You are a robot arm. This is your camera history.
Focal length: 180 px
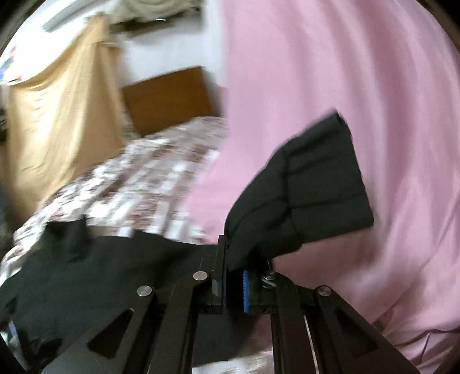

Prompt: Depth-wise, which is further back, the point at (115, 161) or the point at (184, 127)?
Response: The point at (184, 127).

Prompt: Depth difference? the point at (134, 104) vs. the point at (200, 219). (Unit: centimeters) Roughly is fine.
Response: 83 centimeters.

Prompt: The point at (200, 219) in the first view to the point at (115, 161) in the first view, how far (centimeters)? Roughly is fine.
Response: 98 centimeters.

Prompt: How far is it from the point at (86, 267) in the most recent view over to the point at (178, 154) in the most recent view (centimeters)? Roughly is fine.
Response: 59 centimeters.

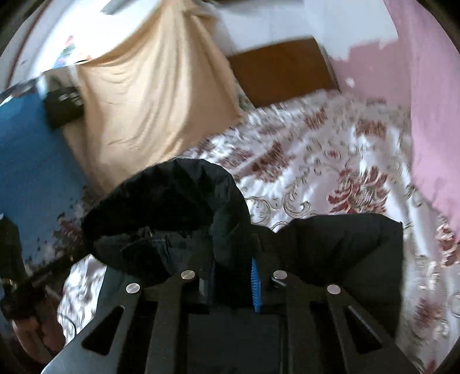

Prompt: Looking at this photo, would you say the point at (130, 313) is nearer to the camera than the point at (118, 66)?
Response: Yes.

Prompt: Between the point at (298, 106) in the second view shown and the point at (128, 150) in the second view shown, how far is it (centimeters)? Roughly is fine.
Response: 105 centimeters.

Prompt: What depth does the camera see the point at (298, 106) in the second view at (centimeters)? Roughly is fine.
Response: 94 centimeters.

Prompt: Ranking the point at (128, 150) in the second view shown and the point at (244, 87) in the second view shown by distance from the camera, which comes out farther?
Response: The point at (244, 87) in the second view shown.

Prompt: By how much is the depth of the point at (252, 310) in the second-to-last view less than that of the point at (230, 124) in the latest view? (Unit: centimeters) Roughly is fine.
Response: 115 centimeters.

